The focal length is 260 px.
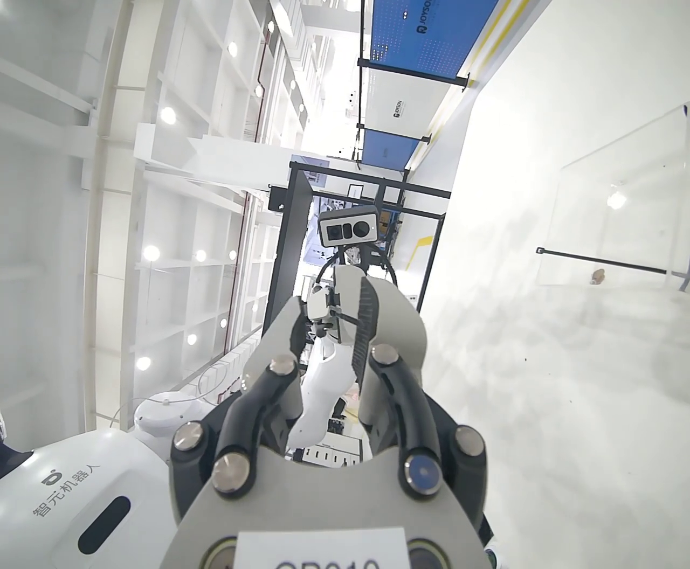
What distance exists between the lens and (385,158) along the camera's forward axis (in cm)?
278.3

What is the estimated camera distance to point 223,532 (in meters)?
0.051

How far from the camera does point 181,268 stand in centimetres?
357.5

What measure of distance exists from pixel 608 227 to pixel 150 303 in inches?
152.69

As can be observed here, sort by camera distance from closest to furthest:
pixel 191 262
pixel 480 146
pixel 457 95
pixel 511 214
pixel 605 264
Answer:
pixel 605 264 < pixel 511 214 < pixel 480 146 < pixel 457 95 < pixel 191 262

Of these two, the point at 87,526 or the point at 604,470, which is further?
the point at 87,526

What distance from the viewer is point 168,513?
290mm

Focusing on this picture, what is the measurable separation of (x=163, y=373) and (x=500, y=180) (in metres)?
4.397

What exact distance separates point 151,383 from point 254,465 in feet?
14.140

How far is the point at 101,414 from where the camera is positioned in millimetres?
2730

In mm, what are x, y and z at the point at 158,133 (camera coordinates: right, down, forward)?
(-1680, -1336, 2394)

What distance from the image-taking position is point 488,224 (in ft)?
1.258

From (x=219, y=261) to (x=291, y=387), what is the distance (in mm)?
4689

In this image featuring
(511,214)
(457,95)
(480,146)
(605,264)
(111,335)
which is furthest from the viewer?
(111,335)

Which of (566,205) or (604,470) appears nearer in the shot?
(604,470)

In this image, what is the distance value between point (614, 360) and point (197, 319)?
4593 millimetres

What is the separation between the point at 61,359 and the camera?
2.386m

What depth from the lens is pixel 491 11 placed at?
1319 millimetres

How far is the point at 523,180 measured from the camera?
1.032ft

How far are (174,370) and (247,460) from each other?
4.584 metres

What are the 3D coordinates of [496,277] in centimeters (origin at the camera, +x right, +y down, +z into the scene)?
(20.3, 0.2, 33.5)

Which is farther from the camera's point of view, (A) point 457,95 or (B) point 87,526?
(A) point 457,95

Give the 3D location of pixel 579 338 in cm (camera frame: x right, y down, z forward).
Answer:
(19.0, 4.9, 20.0)
